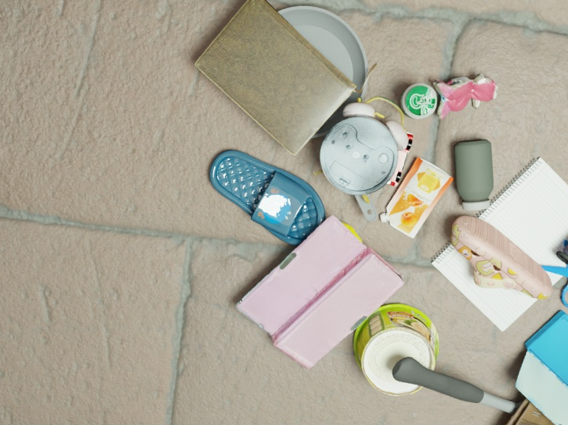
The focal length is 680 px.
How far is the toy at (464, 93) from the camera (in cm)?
106.8
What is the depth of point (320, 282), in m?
1.091
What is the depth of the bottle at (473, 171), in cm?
108.1
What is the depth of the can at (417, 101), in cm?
104.3
